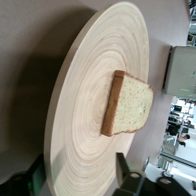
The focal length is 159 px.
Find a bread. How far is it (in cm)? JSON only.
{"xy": [130, 104], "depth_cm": 30.7}
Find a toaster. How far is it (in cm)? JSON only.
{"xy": [187, 73], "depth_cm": 72.8}
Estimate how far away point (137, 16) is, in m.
0.23
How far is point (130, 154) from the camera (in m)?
0.55
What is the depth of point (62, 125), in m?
0.16
